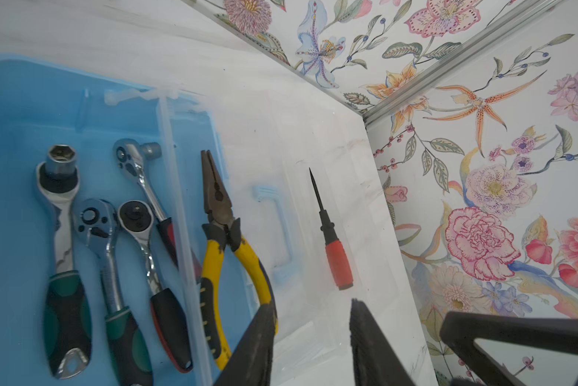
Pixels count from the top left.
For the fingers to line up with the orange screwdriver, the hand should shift 26 mm to the right.
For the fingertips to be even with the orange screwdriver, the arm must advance 120 mm.
